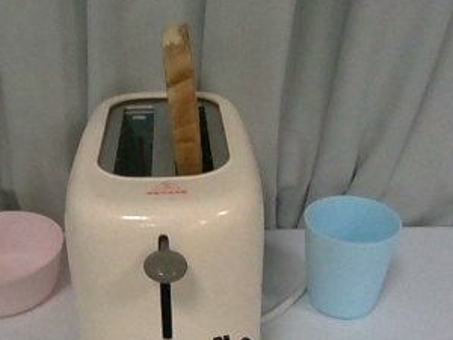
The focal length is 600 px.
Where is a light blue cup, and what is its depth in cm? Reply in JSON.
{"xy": [345, 283], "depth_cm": 47.4}
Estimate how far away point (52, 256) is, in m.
0.563
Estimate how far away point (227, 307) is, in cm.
37.3
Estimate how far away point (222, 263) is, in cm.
35.9
